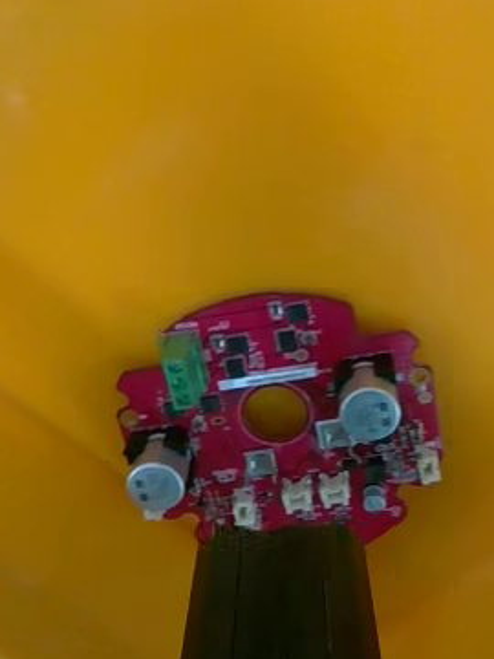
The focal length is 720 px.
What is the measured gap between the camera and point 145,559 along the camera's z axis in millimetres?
233

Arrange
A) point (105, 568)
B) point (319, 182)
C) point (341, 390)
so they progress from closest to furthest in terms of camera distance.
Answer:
point (319, 182) → point (341, 390) → point (105, 568)

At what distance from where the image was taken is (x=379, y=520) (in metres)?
0.232

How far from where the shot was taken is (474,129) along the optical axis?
0.166 metres

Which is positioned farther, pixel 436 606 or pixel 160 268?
pixel 436 606

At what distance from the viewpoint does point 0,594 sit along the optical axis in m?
0.196

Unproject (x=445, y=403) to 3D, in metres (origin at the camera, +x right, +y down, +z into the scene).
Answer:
(0.059, 0.022, 0.217)

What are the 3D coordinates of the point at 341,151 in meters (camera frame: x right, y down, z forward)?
(0.023, -0.044, 0.171)

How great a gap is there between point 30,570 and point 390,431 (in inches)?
4.00

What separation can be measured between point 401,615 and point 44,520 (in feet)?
0.447

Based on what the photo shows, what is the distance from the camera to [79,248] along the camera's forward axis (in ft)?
0.624

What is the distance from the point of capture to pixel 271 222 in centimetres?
18.3

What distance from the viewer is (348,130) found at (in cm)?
16.8

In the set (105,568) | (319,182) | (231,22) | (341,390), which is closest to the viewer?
(231,22)

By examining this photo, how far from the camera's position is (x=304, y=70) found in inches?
6.27

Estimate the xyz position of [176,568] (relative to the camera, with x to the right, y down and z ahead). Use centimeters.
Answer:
(-2.1, 7.3, 23.9)

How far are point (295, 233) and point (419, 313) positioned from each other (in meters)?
0.043

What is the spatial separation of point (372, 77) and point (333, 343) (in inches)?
2.91

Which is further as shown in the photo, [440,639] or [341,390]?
[440,639]

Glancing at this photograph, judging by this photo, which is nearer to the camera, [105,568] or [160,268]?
[160,268]

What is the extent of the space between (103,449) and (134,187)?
0.296ft

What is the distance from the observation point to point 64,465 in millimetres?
228
